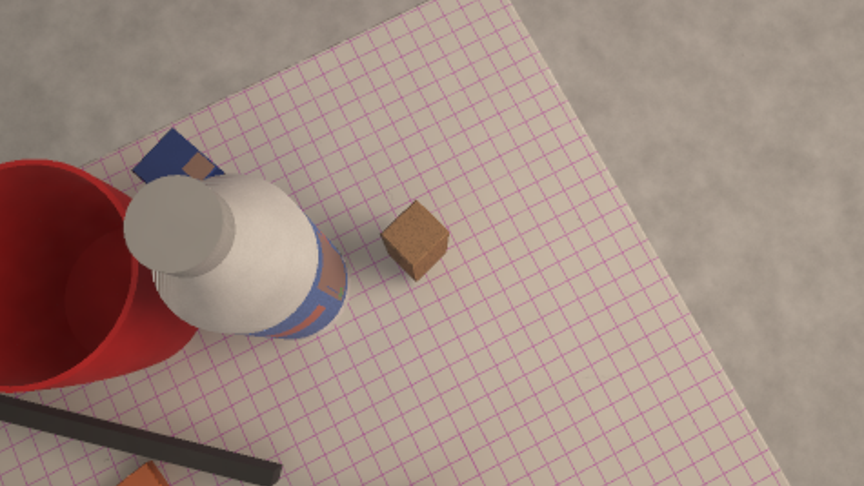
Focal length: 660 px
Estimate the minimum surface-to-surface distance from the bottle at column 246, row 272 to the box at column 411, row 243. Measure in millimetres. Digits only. 25
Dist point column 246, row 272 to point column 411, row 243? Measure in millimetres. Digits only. 106
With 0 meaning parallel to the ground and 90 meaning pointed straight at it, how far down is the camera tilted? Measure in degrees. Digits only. 81
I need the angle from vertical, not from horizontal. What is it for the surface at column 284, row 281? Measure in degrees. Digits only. 26
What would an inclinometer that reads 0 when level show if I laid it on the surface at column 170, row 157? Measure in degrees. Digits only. 0
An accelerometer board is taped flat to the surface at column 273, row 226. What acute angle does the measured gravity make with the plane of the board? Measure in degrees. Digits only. 26
